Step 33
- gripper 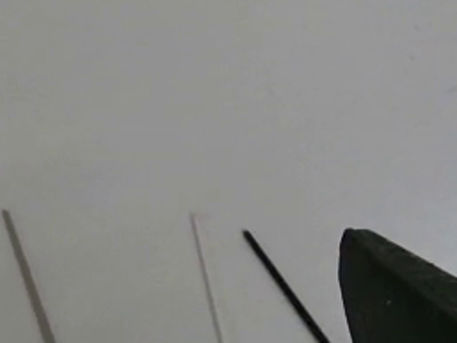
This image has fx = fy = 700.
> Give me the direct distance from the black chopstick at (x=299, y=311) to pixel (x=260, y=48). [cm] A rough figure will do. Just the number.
16
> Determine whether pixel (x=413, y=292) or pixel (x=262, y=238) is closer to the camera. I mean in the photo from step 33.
pixel (x=413, y=292)
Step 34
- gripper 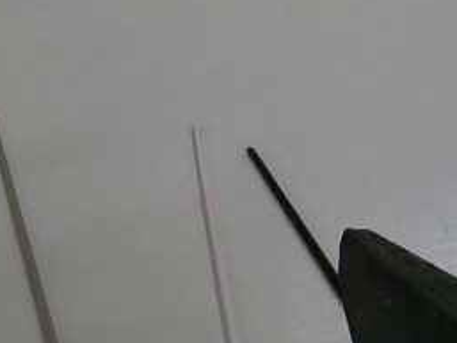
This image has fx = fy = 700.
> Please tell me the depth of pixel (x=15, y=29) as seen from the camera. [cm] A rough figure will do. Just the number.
37
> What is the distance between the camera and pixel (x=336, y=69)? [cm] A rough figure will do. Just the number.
34
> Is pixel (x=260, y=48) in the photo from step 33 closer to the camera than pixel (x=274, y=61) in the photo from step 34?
no
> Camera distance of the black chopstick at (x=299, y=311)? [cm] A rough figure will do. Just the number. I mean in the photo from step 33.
34
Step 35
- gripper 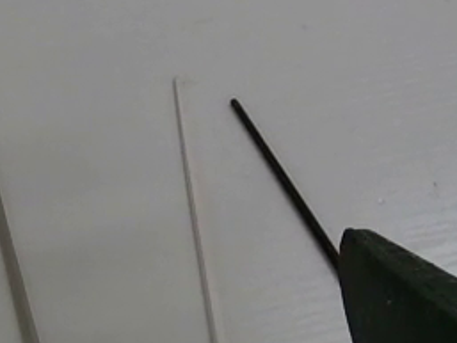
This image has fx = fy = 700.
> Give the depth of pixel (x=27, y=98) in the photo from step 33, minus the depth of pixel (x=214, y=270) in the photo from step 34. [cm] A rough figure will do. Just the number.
11
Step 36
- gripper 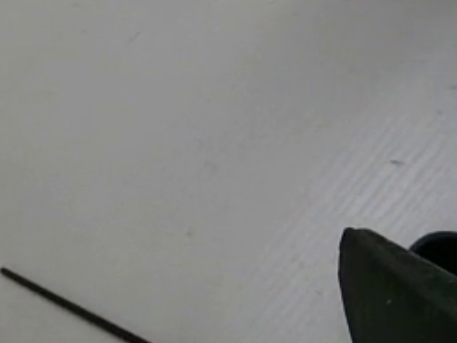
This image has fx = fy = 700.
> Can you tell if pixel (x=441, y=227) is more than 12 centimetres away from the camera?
yes
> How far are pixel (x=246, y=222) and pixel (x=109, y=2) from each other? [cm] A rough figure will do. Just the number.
15
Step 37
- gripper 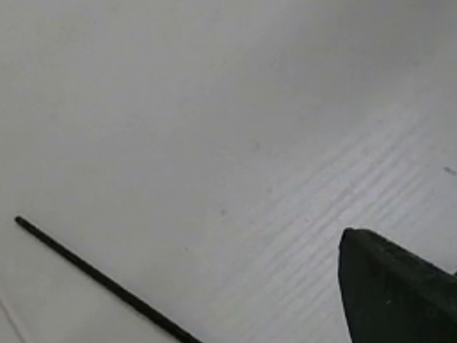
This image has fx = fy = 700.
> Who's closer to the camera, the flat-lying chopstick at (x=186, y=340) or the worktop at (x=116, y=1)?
flat-lying chopstick
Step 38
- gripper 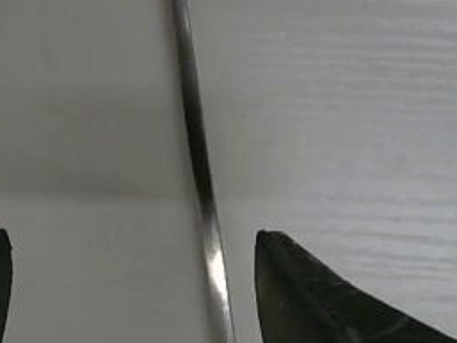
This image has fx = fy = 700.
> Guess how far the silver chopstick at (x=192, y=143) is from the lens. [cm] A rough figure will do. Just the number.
17
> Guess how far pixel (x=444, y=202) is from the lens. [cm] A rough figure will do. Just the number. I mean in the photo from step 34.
31
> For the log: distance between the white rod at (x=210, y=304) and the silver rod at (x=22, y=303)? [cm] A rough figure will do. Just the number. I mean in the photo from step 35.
8
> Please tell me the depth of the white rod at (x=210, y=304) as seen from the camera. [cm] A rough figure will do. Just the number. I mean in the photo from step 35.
27
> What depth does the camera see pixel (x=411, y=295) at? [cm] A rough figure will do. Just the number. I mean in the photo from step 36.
11
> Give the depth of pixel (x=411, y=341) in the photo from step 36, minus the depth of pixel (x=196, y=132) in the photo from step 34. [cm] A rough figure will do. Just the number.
-22
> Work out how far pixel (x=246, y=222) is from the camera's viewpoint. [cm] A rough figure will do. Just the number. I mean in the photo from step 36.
31
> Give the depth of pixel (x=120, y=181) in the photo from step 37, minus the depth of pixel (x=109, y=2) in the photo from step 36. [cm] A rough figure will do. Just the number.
-7
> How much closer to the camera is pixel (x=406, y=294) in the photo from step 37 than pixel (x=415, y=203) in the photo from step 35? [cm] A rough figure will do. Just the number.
18
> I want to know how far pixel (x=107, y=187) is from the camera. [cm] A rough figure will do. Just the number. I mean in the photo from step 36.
33
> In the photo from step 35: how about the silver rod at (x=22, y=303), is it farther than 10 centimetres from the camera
yes
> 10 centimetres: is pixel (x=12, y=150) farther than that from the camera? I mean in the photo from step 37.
yes
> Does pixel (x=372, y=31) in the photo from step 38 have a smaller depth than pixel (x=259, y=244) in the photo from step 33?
yes
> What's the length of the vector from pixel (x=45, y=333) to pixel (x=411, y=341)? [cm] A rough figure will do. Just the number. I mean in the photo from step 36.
22
